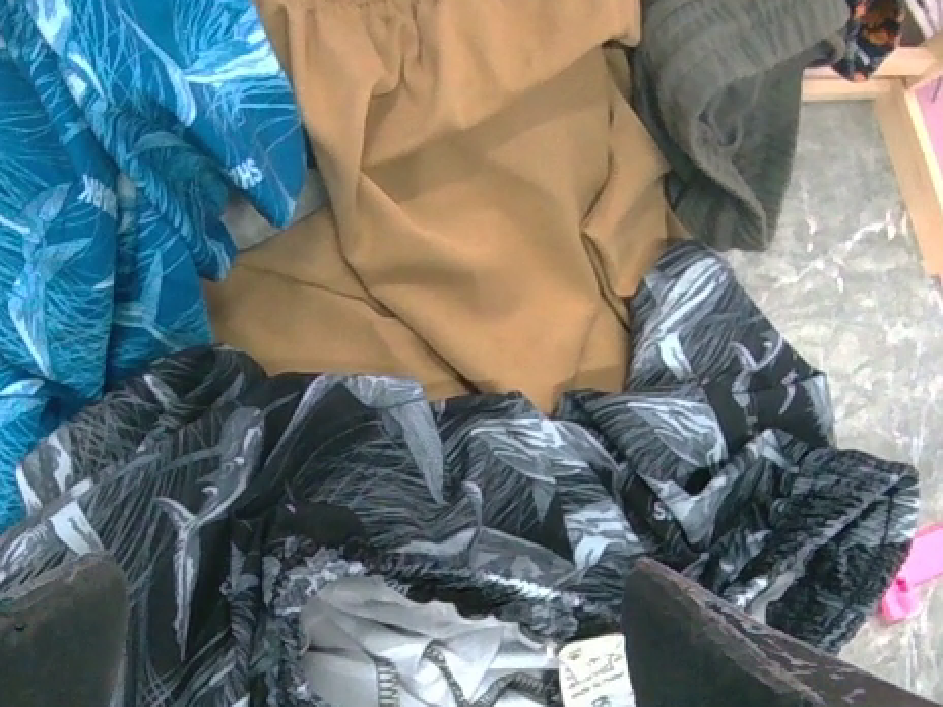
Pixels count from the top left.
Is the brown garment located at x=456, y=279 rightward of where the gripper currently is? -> yes
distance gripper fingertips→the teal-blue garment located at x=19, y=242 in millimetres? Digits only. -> 214
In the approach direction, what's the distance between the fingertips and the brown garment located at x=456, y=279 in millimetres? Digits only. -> 233
